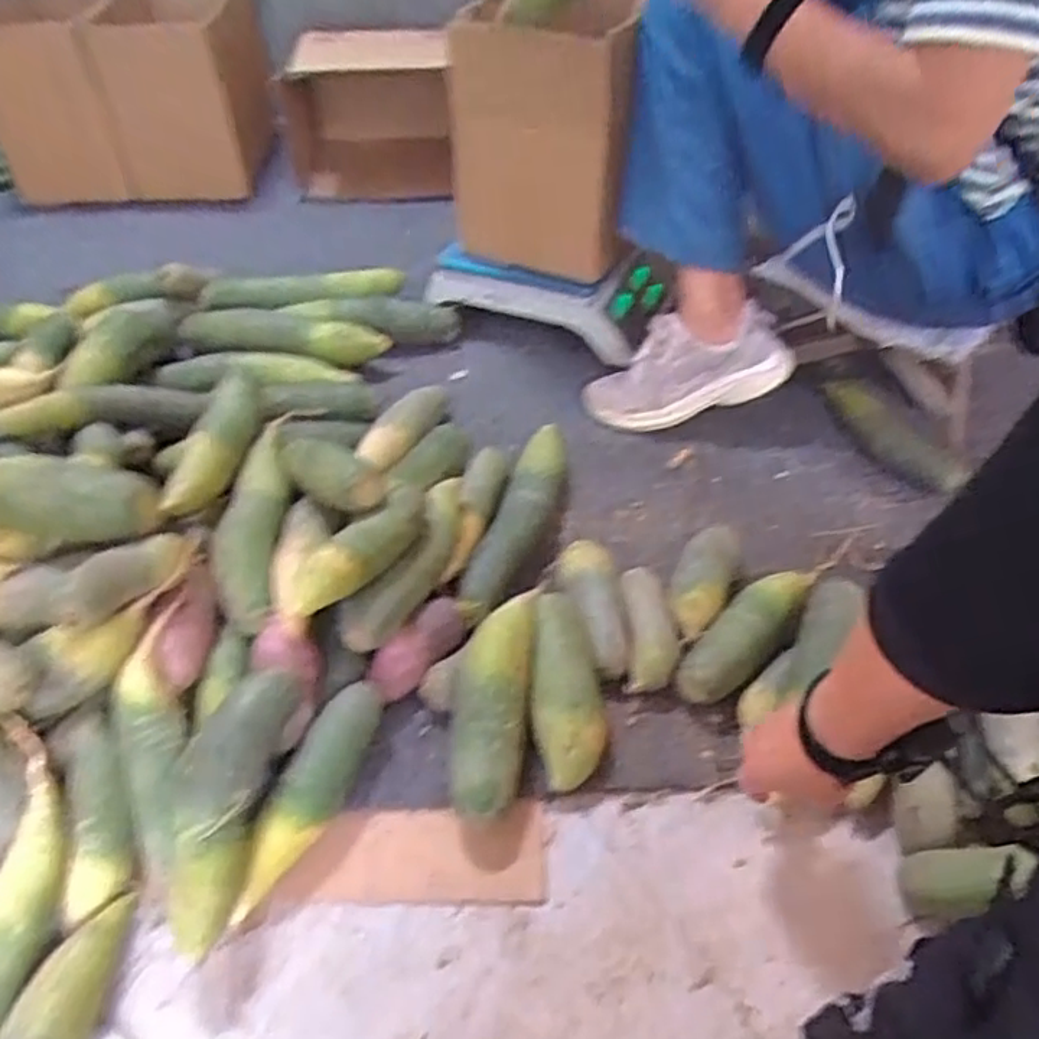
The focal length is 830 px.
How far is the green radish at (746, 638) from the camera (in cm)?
80.3
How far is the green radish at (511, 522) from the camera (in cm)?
90.3
